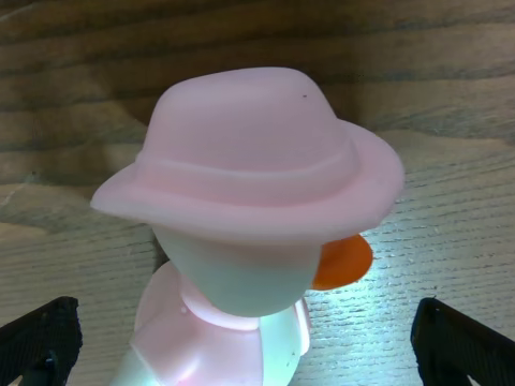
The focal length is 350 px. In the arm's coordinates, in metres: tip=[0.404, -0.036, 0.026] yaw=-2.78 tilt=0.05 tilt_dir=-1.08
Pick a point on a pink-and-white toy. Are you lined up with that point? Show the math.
Pink-and-white toy: at (258, 181)
Spot straight below the gripper: (237, 317)
Offset right in the image ≈ 0.004 m
Offset up in the image ≈ 0.045 m
Image right, in the arm's axes = (cos(yaw), sin(yaw)) = (cos(-2.78), sin(-2.78)) = (-0.935, -0.354)
Image up, in the arm's axes = (-sin(yaw), cos(yaw)) = (0.354, -0.935)
Move = offset right × image right + offset up × image up = 0.004 × (-0.935, -0.354) + 0.045 × (0.354, -0.935) = (0.012, -0.043) m
Target = tip + move = (0.404, -0.036) + (0.012, -0.043) = (0.416, -0.079) m
Length of the move = √(0.012² + (-0.043)²) = 0.045 m
Lined up (within 0.02 m)? 0.045 ≥ 0.02, so no
